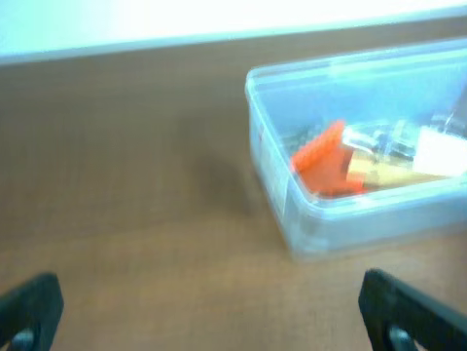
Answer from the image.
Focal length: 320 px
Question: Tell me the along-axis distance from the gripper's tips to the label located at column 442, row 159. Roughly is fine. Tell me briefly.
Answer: 23 centimetres.

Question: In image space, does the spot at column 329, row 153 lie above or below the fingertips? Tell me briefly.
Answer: In the photo, the spot at column 329, row 153 is above the fingertips.

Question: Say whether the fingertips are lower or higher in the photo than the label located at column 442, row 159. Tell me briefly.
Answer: The fingertips are lower in the photo.

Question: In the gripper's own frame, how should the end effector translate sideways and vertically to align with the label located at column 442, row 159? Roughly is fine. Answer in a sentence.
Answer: Go 24 centimetres right and 6 centimetres down.

